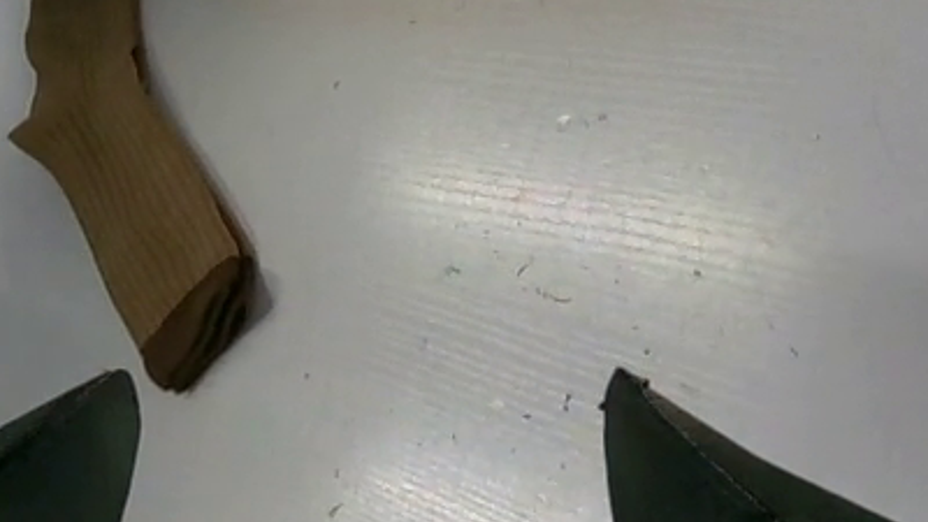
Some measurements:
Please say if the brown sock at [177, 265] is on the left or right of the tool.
left
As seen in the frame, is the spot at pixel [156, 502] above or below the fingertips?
below
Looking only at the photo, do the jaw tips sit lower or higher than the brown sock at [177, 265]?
lower
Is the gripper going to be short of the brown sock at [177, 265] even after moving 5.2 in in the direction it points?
yes
